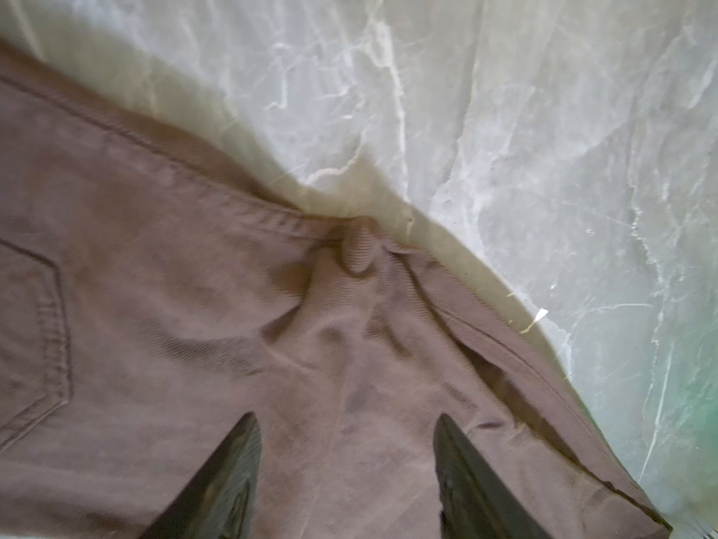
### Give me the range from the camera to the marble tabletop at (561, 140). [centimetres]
16.0 centimetres.

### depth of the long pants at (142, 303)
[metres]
0.131 metres.

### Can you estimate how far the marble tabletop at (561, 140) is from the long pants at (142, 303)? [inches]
8.6 inches.

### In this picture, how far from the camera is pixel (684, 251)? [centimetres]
21.1 centimetres.

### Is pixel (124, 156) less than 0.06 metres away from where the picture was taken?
No.

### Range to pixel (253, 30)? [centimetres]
11.2 centimetres.

